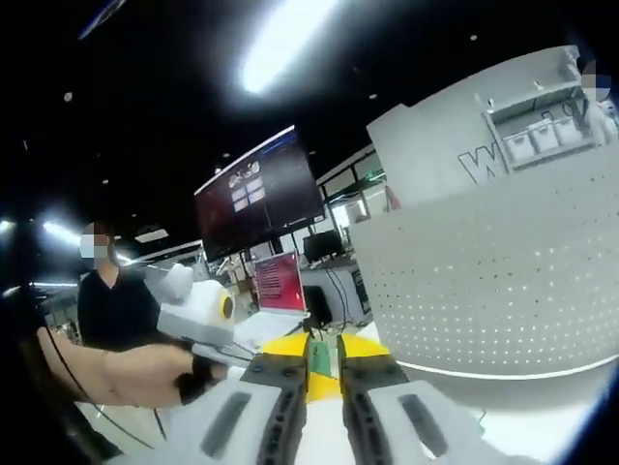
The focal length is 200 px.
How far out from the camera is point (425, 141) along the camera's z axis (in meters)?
2.331

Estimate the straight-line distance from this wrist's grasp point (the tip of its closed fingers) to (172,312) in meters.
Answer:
0.146

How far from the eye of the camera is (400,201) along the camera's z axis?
9.159 ft

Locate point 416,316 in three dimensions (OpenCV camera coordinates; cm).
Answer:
(19.2, 15.8, 36.3)

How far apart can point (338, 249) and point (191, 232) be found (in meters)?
4.686

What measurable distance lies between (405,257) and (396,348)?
24.2 centimetres

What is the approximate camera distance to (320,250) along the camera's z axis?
3.210m

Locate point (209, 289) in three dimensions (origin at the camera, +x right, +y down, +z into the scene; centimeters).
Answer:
(-10.5, 4.8, 16.7)

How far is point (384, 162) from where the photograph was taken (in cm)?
283.4

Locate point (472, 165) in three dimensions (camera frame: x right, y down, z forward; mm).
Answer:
(1906, -922, 1955)

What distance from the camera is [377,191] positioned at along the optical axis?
12.830 feet

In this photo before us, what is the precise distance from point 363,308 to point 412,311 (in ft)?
7.666

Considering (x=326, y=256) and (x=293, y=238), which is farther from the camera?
(x=293, y=238)

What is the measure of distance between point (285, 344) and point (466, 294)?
320 millimetres

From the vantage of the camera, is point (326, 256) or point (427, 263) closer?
point (427, 263)

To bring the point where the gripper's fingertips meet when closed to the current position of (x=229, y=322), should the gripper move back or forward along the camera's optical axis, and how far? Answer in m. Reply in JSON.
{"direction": "forward", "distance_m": 0.052}

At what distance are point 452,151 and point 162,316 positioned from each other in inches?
116.47

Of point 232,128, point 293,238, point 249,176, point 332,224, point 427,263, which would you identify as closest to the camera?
point 427,263

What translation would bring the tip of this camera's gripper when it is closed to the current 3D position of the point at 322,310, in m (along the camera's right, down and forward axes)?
(0.001, 0.909, 2.496)

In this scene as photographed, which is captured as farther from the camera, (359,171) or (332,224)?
(332,224)

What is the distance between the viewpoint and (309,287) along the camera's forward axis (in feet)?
8.922

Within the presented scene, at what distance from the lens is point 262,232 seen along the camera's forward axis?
71.8 centimetres

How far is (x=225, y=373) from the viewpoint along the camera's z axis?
115 millimetres

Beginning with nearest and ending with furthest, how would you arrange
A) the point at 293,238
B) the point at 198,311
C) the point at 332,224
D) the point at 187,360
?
the point at 187,360 < the point at 198,311 < the point at 332,224 < the point at 293,238

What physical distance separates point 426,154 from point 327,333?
270.0 cm

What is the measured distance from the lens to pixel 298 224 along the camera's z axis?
66.6cm

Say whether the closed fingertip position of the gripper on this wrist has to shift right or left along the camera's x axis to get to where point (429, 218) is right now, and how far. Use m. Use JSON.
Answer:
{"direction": "right", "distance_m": 0.166}
